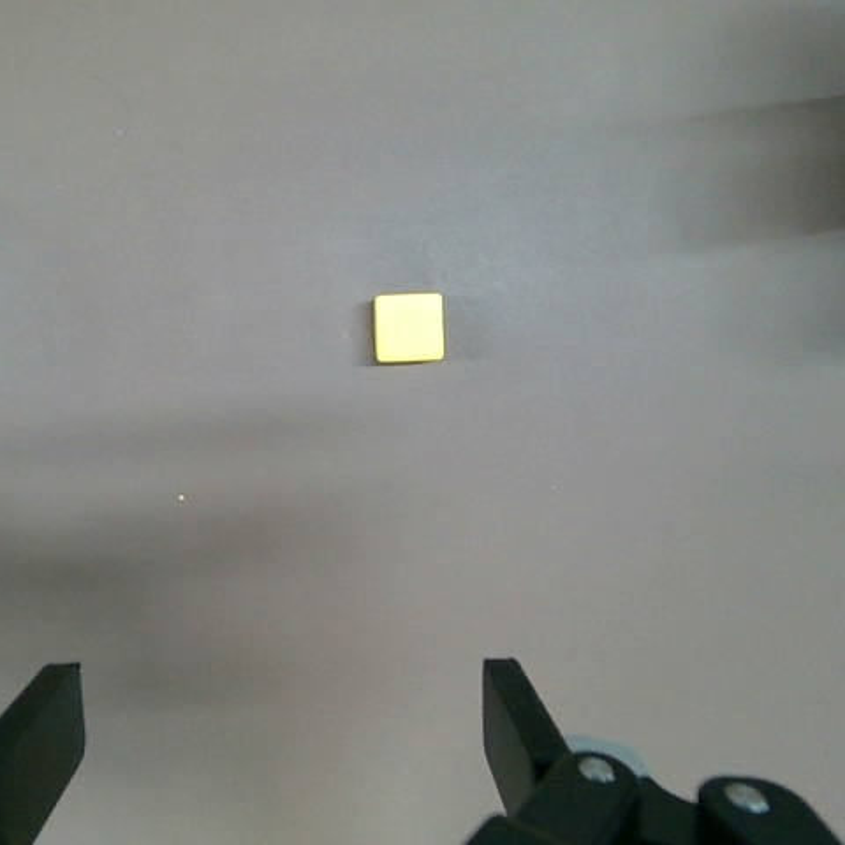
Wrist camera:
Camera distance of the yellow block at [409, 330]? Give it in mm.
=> 503 mm
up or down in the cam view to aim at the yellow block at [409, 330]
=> up
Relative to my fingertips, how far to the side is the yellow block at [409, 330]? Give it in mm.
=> 74 mm right
